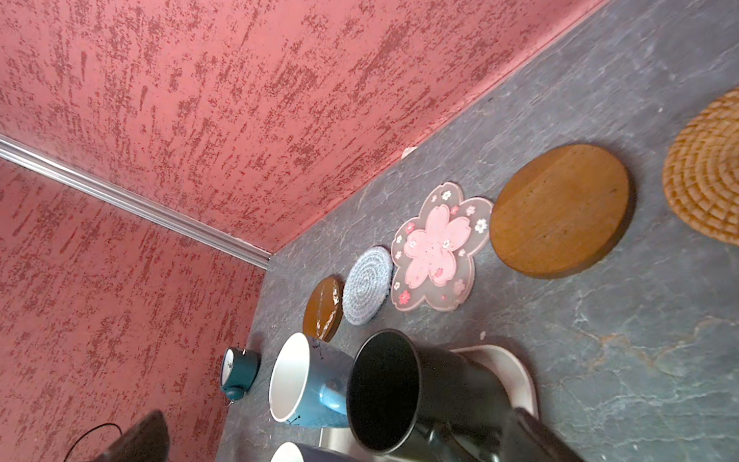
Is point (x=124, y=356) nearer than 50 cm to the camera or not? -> nope
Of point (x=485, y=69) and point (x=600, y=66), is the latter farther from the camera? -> nope
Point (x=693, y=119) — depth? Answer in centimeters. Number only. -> 25.7
